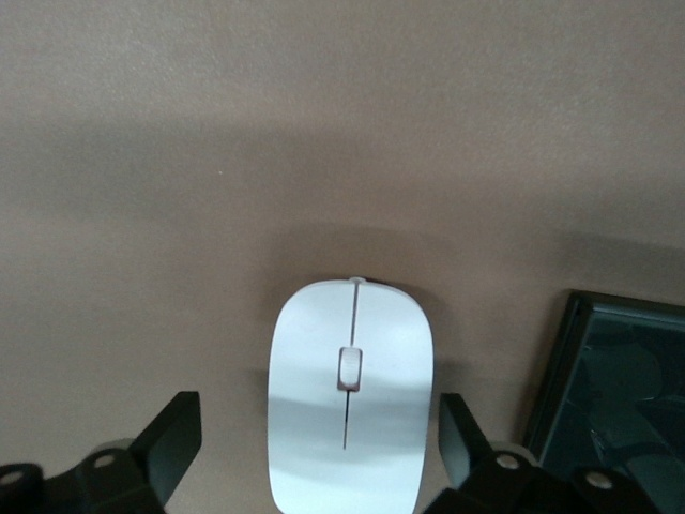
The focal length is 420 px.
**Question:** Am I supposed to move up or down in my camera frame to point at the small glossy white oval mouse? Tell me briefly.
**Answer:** Camera frame says up.

